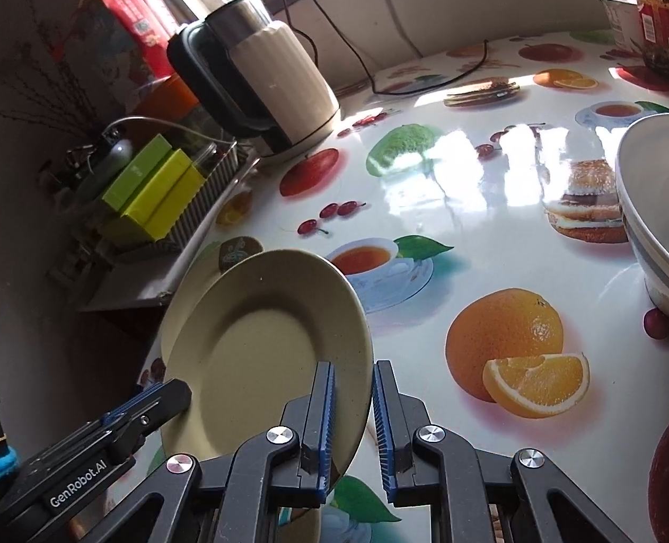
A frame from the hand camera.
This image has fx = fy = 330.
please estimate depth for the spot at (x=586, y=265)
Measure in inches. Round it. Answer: Estimated at 6 in.
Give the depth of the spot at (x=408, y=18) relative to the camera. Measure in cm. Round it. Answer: It's about 44 cm away.
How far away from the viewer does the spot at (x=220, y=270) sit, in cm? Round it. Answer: The depth is 32 cm.
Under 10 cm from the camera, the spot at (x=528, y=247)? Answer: no
